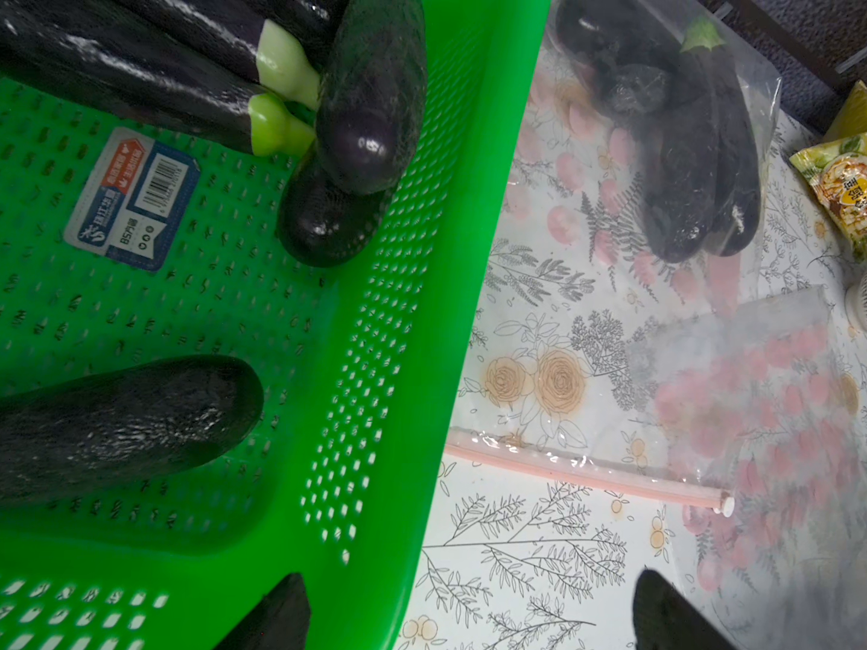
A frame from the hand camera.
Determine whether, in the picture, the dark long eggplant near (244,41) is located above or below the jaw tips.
above
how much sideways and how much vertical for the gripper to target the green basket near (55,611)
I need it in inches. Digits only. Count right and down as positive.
-5.3, 1.6
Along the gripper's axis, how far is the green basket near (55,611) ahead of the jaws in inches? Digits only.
0.9
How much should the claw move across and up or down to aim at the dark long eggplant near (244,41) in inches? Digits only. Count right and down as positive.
-3.7, -4.9
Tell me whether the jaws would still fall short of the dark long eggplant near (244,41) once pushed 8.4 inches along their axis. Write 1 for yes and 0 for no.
0
